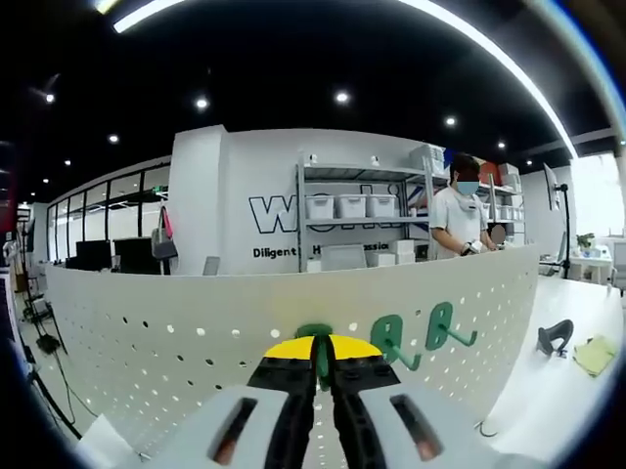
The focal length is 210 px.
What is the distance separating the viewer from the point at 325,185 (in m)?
2.574

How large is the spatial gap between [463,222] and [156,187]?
401.8 centimetres

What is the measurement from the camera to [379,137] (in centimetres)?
272.2

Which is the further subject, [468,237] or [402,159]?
[402,159]

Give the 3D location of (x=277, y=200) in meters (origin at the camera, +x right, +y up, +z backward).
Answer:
(-0.506, 0.479, -2.501)

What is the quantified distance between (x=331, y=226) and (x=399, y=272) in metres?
2.457

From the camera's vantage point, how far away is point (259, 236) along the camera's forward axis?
8.114 feet

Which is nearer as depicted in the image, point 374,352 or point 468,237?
point 374,352

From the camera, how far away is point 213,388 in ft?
0.373

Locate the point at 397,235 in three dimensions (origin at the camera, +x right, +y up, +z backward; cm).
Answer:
(110.4, 4.8, -272.9)

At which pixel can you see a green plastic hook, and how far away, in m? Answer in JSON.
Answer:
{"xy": [314, 329], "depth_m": 0.123}

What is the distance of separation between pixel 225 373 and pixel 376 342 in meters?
0.111

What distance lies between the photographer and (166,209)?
2.017 meters

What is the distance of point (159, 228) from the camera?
6.152 feet

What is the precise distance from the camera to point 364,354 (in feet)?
0.260

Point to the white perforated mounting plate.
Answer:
[147,321]

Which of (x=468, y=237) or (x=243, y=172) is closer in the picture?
(x=468, y=237)

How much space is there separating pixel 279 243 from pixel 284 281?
8.010 ft

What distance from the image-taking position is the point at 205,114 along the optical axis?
2.180 metres
